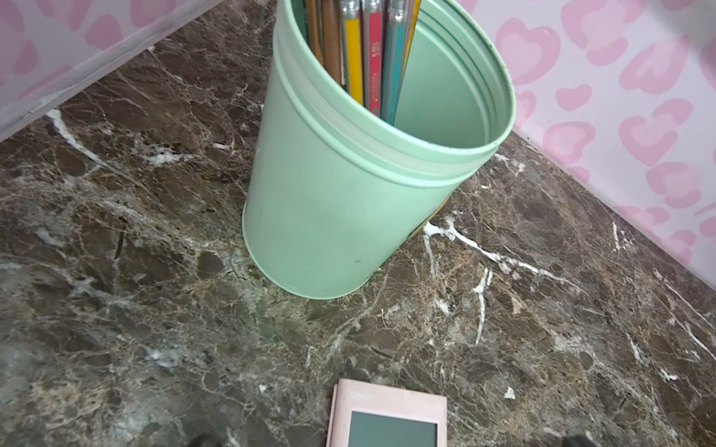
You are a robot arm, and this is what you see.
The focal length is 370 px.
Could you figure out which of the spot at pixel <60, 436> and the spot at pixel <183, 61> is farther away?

the spot at pixel <183, 61>

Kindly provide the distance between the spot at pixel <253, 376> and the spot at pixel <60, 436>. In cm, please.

8.8 centimetres

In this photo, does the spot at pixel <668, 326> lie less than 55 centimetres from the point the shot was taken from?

yes

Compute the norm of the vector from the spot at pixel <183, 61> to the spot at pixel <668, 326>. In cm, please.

54.5 centimetres

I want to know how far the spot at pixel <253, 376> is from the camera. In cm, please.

22.0 centimetres

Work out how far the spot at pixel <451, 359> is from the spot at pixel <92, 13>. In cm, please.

36.6 centimetres

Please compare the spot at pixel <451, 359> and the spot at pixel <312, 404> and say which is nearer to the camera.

the spot at pixel <312, 404>

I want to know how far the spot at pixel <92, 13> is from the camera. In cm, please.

30.6 centimetres

